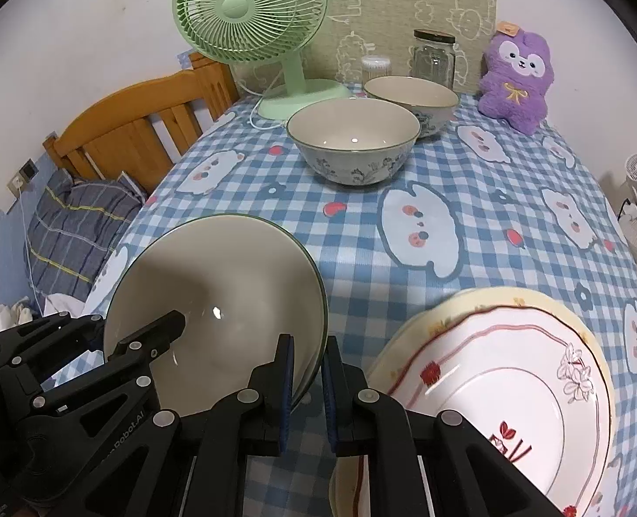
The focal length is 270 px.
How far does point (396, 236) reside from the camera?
23.0cm

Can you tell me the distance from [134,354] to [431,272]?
21.0cm

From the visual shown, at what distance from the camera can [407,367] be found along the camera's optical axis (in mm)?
116

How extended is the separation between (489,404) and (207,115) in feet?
2.459

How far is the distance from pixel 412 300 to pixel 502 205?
0.167 meters

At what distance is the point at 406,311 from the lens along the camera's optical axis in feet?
0.623

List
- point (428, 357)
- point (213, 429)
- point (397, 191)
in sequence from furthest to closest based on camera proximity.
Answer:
point (397, 191), point (428, 357), point (213, 429)

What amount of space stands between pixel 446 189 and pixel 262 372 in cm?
26.0

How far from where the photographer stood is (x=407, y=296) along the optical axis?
197 millimetres

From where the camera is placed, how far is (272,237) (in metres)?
0.142

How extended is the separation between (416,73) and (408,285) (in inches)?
15.47

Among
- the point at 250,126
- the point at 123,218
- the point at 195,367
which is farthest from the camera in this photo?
the point at 123,218

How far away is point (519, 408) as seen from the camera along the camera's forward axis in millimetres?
116

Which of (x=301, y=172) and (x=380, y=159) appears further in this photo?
(x=301, y=172)

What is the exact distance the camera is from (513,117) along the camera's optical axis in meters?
0.338

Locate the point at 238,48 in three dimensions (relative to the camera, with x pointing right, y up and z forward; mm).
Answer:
(-103, 290, 273)

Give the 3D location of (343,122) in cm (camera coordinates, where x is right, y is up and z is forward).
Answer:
(2.9, 15.2, 27.4)

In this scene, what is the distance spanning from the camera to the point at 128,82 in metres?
0.475

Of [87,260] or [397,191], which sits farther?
[87,260]

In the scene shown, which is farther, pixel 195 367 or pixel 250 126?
pixel 250 126

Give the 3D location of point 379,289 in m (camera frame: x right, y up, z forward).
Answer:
(0.047, -0.023, 0.203)

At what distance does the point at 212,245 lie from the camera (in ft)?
0.514

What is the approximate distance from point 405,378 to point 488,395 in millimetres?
69
